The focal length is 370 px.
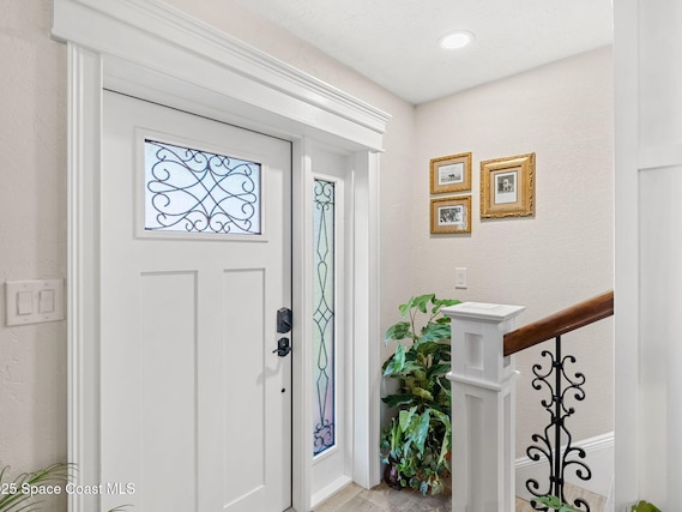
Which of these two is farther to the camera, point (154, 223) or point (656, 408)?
point (154, 223)

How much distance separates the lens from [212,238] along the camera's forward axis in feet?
5.31

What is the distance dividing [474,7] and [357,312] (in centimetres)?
158

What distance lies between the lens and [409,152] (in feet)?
8.17

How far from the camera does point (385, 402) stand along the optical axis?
2192 mm

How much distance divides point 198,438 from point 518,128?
2269 mm

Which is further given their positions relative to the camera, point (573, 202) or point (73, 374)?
point (573, 202)

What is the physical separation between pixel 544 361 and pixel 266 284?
1.58m

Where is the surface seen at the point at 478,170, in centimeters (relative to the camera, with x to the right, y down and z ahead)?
(85, -52, 225)

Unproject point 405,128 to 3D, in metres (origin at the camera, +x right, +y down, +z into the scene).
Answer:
(0.43, -0.85, 2.46)

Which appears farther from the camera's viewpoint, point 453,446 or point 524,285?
point 524,285

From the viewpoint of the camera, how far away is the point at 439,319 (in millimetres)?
2202

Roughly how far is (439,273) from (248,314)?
128 centimetres

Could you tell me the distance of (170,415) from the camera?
1518 millimetres

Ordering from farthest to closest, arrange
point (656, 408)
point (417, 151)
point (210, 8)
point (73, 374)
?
1. point (417, 151)
2. point (210, 8)
3. point (73, 374)
4. point (656, 408)

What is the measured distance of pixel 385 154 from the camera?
2.28 metres

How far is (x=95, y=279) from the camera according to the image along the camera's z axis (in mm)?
1157

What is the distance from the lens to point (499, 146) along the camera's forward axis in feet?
7.12

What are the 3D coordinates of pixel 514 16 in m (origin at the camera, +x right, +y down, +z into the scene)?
(0.76, -1.05, 1.59)

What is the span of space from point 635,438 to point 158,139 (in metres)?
1.73

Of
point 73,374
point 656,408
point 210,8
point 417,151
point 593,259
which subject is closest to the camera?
point 656,408

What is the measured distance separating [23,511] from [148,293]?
2.29 ft

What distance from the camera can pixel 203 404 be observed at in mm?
1600
